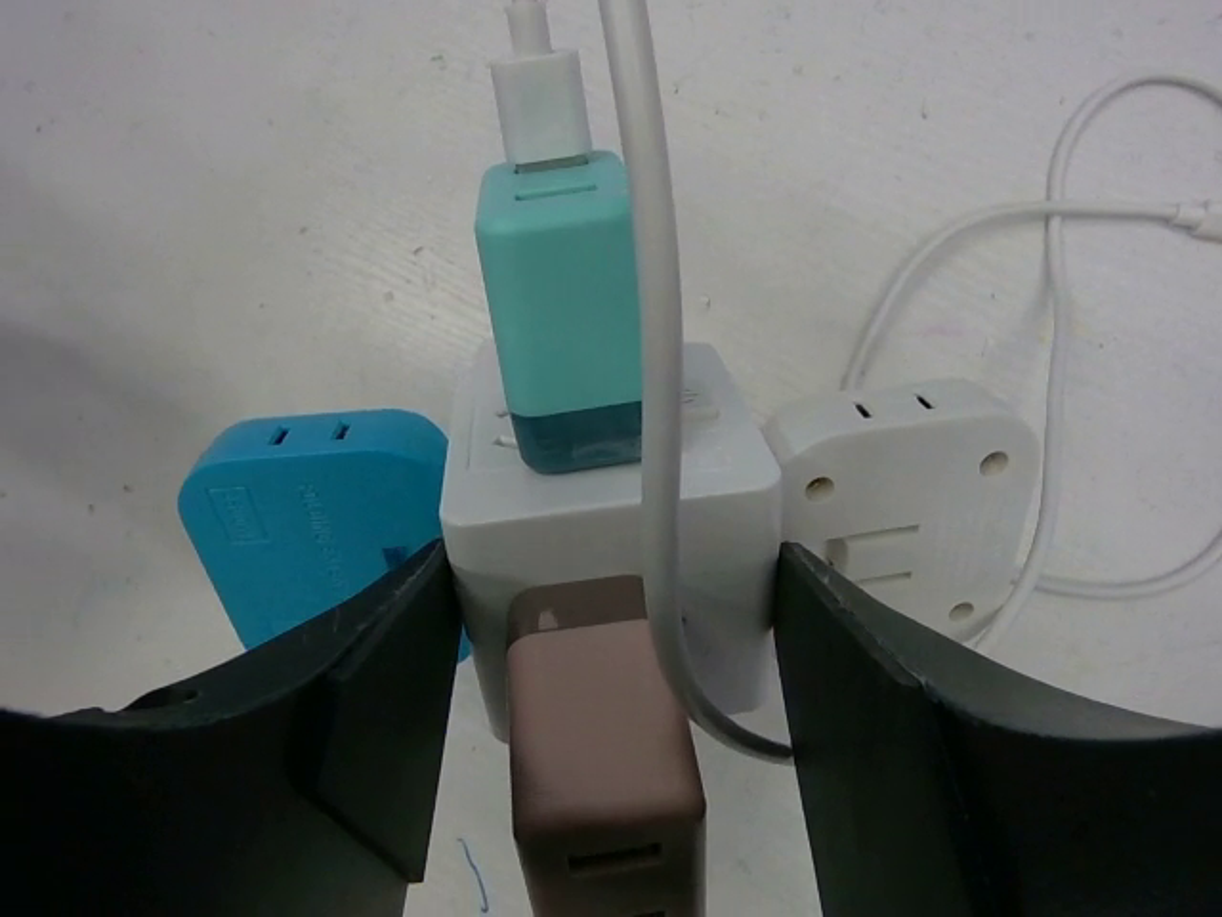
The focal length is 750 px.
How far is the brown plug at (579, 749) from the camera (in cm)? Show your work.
Actual span ~ 2.7 cm
Edges: (509, 752), (693, 745)
Span in the image = sqrt((693 - 509)**2 + (752 - 745)**2) = 184 px
Depth = focal length * actual span / span in the image = 750 * 2.7 / 184 = 11.0 cm
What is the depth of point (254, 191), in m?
0.269
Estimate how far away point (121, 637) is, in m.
0.260
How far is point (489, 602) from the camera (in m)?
0.130
